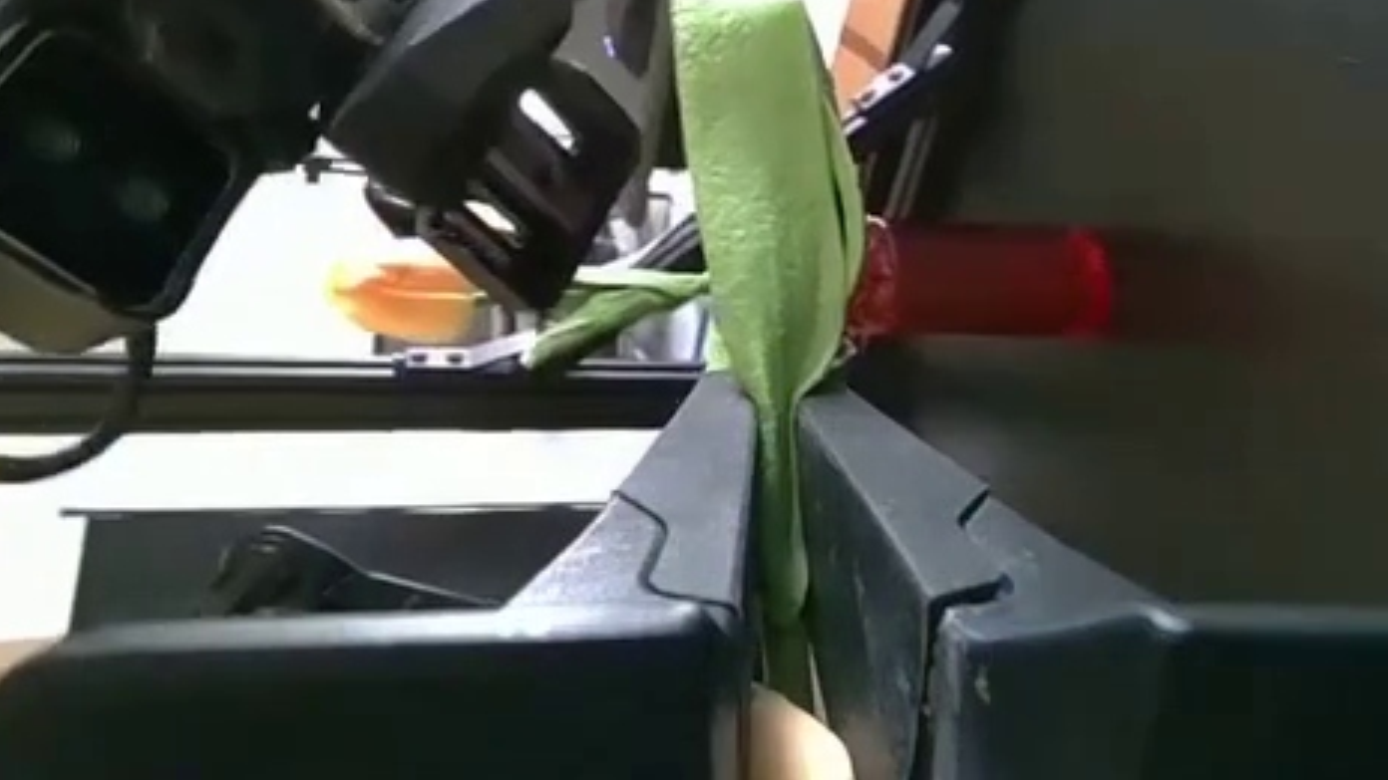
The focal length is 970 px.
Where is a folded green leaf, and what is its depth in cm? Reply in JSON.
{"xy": [764, 222], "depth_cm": 10.5}
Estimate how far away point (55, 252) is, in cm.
16.9
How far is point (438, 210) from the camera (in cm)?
20.3
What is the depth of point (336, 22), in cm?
19.0
